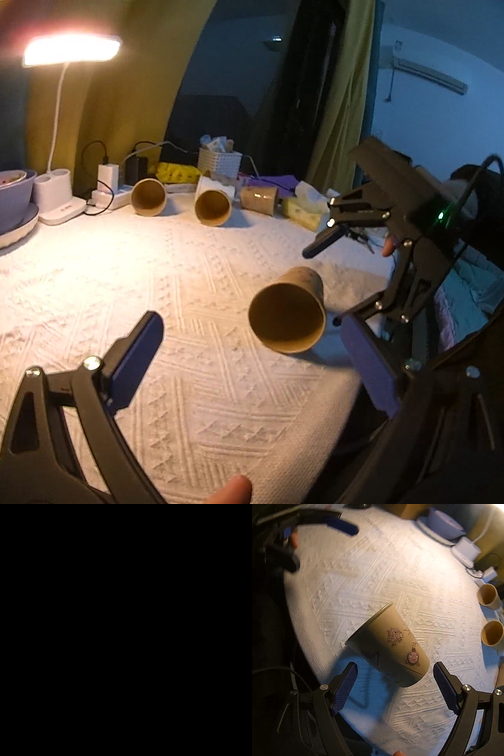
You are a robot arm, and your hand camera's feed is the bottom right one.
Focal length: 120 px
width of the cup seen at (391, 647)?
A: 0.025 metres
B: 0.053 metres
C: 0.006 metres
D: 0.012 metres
B
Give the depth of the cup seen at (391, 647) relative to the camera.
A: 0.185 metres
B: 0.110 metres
B
